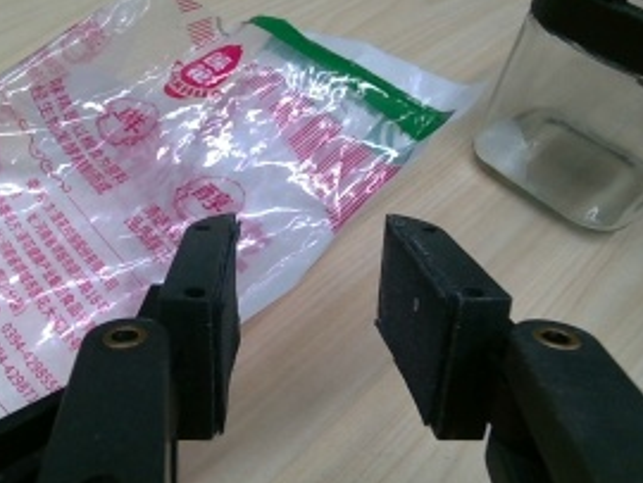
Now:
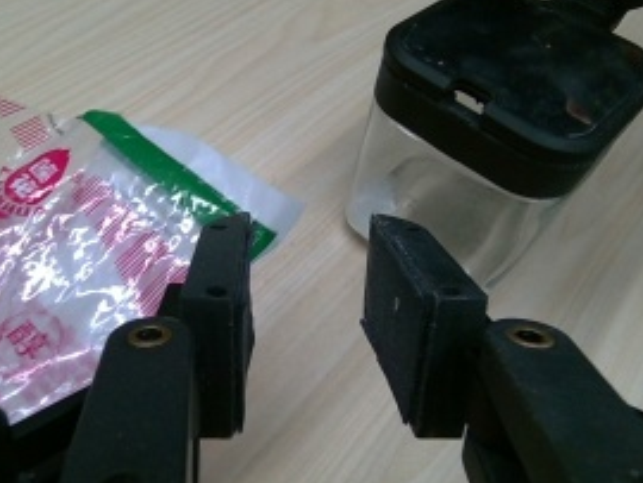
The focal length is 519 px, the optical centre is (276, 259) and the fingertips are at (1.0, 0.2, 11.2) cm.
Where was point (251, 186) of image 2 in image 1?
[419, 78]
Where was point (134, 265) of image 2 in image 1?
[307, 142]
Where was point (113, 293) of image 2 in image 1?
[288, 166]
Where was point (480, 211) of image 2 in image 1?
[623, 139]
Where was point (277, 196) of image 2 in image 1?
[448, 84]
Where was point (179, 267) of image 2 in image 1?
[353, 144]
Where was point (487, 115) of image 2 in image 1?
out of view
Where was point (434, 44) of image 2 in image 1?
out of view
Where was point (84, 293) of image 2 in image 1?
[260, 164]
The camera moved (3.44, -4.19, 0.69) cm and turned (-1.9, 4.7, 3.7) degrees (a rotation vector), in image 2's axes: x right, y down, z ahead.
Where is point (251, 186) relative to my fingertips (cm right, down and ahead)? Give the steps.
In image 1: (419, 78)
Lens distortion: small
With the camera's turn undone = (419, 78) rotated by (1.9, -4.7, -3.7) degrees = (363, 54)
Disparity in y = 54 - 186 = -132 px
Pixels from centre = 54 - 259 = -205 px
Depth = (focal length × move down - pixels from centre × move ahead) / disparity = (519 × (-4.19) - (-205) × 0.69) / (-132) = (-2174.61 - (-141.45)) / (-132) = -2033.16 / (-132) = 15.4 cm
Right of the camera = (x - centre x) × depth / focal length = (251 - 276) × 15.4 / 519 = -0.7 cm
Down from the camera = (y - centre y) × depth / focal length = (186 - 259) × 15.4 / 519 = -2.2 cm
Offset = (right, down, depth) - fingertips = (-0.7, -2.2, 15.4) - (1.0, 0.2, 11.2) = (-1.7, -2.4, 4.2) cm
Between the fingers? no
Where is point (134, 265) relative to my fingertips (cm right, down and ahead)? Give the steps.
In image 1: (307, 142)
Lens distortion: small
With the camera's turn undone = (307, 142) rotated by (1.9, -4.7, -3.7) degrees = (256, 123)
Disparity in y = 123 - 265 = -142 px
Pixels from centre = 123 - 259 = -136 px
Depth = (focal length × move down - pixels from centre × move ahead) / disparity = (519 × (-4.19) - (-136) × 0.69) / (-142) = (-2174.61 - (-93.84)) / (-142) = -2080.77 / (-142) = 14.7 cm
Right of the camera = (x - centre x) × depth / focal length = (134 - 276) × 14.7 / 519 = -4.0 cm
Down from the camera = (y - centre y) × depth / focal length = (265 - 259) × 14.7 / 519 = 0.2 cm
Offset = (right, down, depth) - fingertips = (-4.0, 0.2, 14.7) - (1.0, 0.2, 11.2) = (-5.0, 0.0, 3.5) cm
Between the fingers? no
